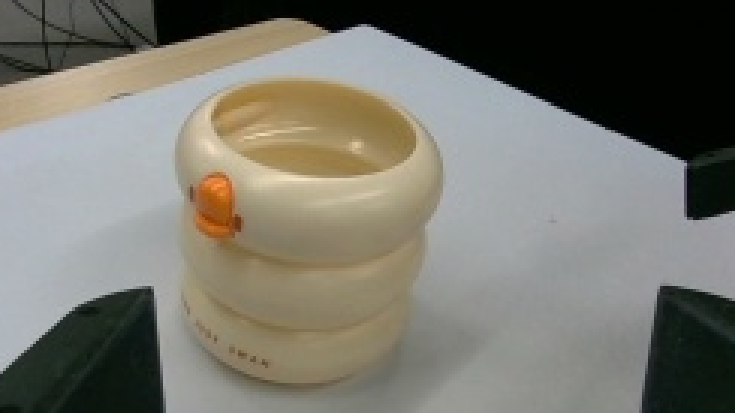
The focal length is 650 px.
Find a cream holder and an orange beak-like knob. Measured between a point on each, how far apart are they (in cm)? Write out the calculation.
Cream holder: pixel (305, 158), depth: about 28.5 cm
Orange beak-like knob: pixel (218, 224), depth: about 22.1 cm
Gap in the image plane: about 4.2 cm
Depth gap = 28.5 - 22.1 = 6.4 cm
Straight-line distance = sqrt(gap in the image plane^2 + depth gap^2) = sqrt(4.2^2 + 6.4^2) = 7.7 cm
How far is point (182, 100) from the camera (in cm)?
46.1
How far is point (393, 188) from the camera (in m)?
0.225
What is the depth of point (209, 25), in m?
1.530
